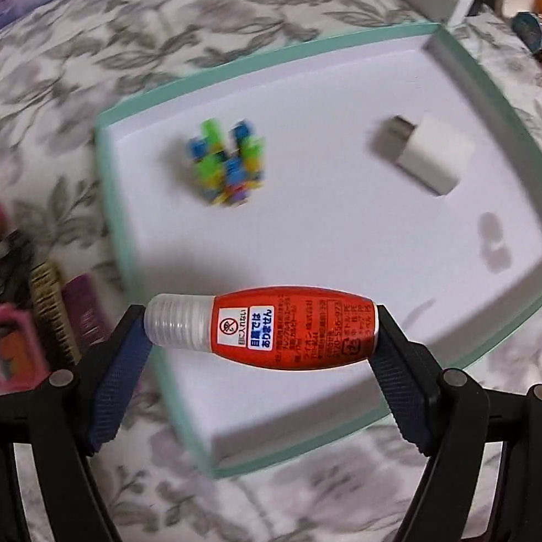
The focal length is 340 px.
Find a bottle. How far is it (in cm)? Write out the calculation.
Position in the image: (282, 329)
Endpoints: (261, 288), (261, 367)
Size in the image = 367 - 288 = 79 px
Actual size ≈ 2.5 cm
Distance from the camera = focal length * actual size / size in the image = 340 * 2.5 / 79 = 10.8 cm
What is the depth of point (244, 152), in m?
0.177
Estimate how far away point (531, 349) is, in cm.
16.5
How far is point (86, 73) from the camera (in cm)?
25.9
